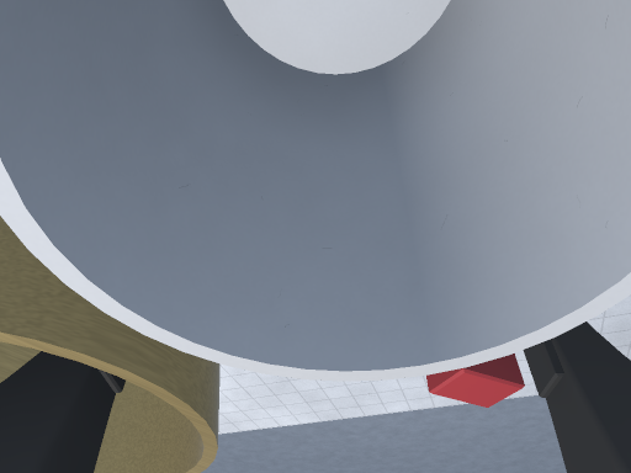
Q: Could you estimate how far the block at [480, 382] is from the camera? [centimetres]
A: I'd estimate 21.3 centimetres.
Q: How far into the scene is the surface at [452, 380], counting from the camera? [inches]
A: 8.4 inches, roughly.
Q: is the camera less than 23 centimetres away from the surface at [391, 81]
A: Yes
